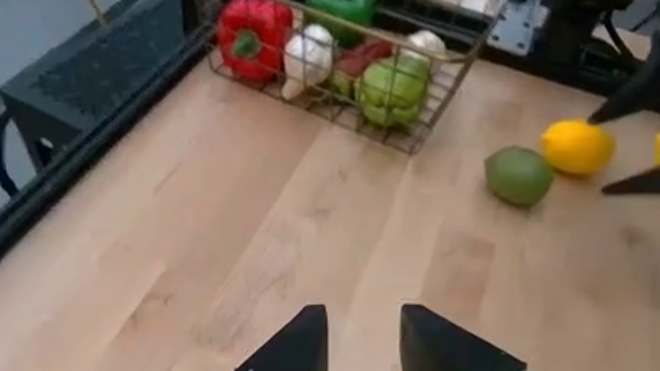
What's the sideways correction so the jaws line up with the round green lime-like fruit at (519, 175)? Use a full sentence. The left/right gap between the gripper fingers and the round green lime-like fruit at (519, 175) measures 0.167 metres right.
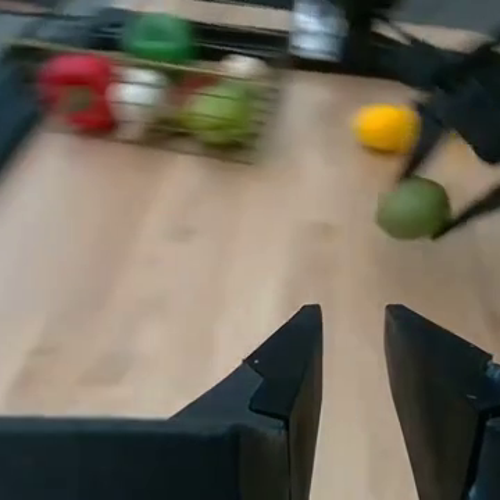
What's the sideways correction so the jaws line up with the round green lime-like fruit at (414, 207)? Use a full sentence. The left/right gap between the gripper fingers and the round green lime-like fruit at (414, 207) measures 0.064 metres right.
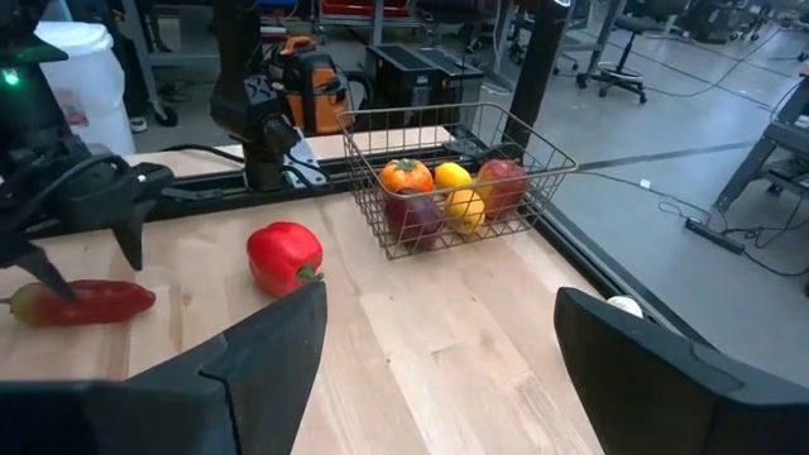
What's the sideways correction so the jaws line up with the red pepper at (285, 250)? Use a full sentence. The left/right gap between the gripper fingers and the red pepper at (285, 250) measures 0.142 metres left.
